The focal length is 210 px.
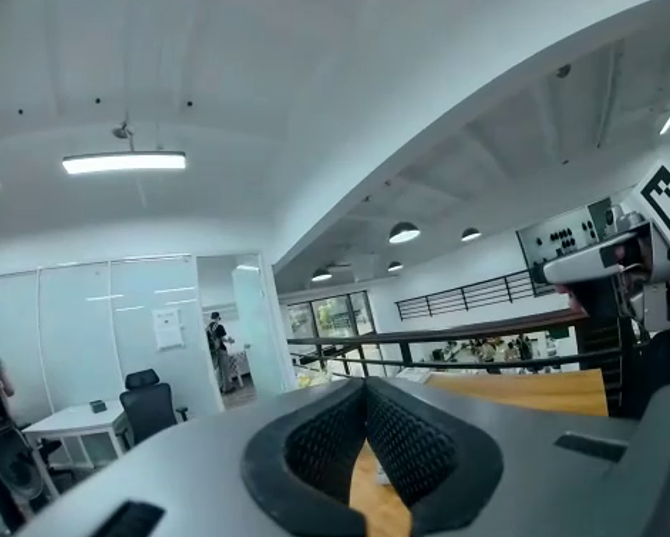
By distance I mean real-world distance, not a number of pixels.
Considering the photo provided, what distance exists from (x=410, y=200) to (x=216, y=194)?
4302 millimetres

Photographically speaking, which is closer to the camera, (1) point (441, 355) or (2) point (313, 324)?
(2) point (313, 324)

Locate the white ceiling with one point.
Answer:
[326,70]

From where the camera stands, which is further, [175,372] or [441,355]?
[441,355]

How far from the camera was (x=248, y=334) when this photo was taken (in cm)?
338.3

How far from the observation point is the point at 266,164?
2.980 metres

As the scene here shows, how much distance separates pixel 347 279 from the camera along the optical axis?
254.15 inches

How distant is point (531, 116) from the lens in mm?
2526

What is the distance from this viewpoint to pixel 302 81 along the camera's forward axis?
1989 mm

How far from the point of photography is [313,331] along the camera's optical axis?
7108 mm

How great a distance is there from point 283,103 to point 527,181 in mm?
6471

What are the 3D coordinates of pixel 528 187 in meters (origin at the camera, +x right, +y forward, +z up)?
(5.441, 4.531, 2.412)

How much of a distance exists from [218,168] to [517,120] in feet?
17.045

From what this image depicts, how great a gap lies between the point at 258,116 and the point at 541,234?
8.618 metres

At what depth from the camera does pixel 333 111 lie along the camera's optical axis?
1.829 metres

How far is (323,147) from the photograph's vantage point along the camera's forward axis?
6.568 ft

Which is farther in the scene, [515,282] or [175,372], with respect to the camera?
[515,282]

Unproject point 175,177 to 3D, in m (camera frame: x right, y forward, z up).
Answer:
(-2.245, 2.575, 1.275)
